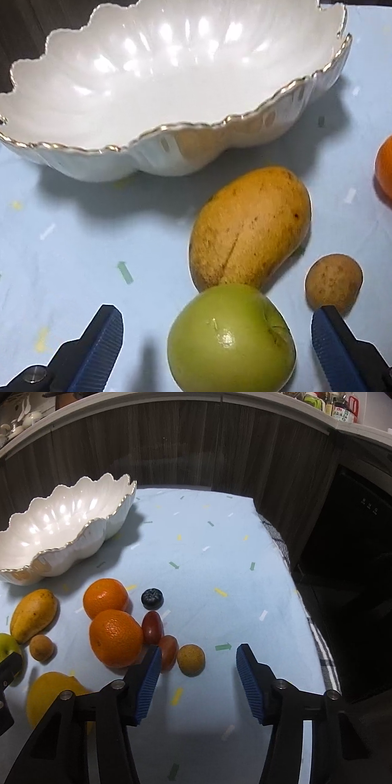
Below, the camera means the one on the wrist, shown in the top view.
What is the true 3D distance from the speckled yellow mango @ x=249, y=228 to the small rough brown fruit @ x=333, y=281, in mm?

43

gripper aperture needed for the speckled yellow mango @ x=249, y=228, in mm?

46

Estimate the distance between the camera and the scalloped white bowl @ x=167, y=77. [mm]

283

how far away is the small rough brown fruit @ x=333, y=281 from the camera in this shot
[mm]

129

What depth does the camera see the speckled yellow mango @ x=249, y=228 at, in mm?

142

